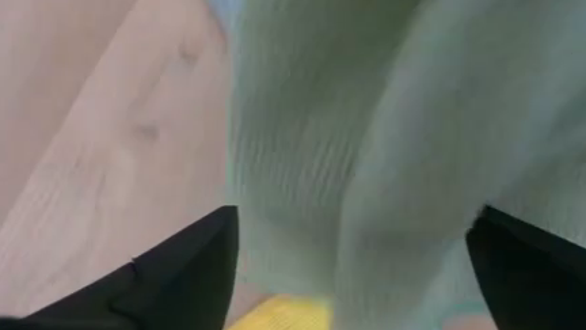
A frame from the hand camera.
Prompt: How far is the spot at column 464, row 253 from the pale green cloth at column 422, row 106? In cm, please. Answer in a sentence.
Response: A straight line from the spot at column 464, row 253 to the pale green cloth at column 422, row 106 would be 4.4 cm long.

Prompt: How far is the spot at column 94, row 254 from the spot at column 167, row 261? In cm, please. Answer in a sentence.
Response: A straight line from the spot at column 94, row 254 to the spot at column 167, row 261 would be 16.2 cm long.

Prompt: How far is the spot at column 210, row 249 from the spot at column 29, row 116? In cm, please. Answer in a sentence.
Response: A straight line from the spot at column 210, row 249 to the spot at column 29, row 116 would be 19.4 cm long.

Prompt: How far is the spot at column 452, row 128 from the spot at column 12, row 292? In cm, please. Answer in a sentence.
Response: A straight line from the spot at column 452, row 128 to the spot at column 12, row 292 would be 21.2 cm long.

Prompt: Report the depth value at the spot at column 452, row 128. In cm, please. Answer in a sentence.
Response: The z-distance from the camera to the spot at column 452, row 128 is 8.8 cm.

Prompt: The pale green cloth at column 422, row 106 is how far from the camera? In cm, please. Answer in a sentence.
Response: Along the camera's viewing axis, the pale green cloth at column 422, row 106 is 8.6 cm out.

